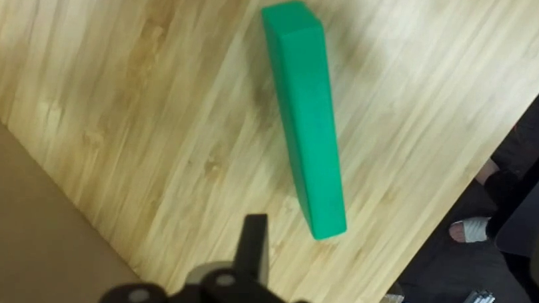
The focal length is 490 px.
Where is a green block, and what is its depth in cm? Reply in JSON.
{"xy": [290, 22], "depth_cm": 15.2}
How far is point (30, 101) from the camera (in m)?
0.17
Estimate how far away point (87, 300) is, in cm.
18.3
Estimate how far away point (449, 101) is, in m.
0.21
